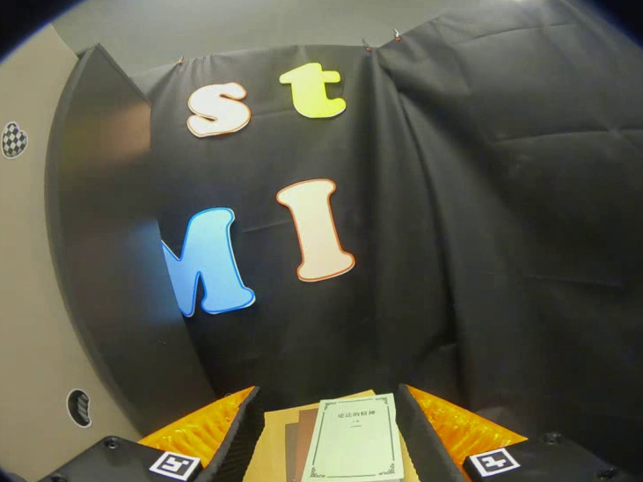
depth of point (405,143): 0.770 meters
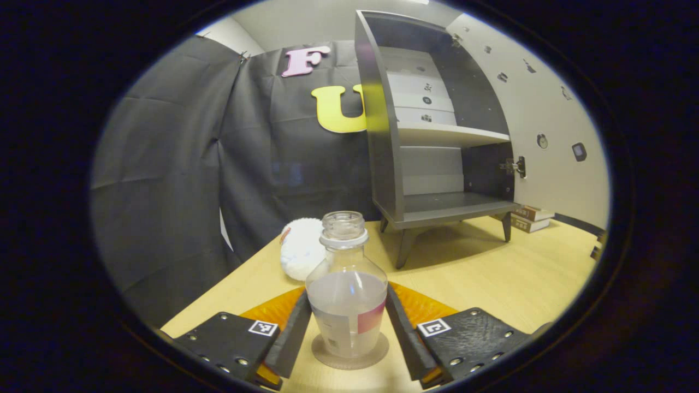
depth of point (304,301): 0.103 meters
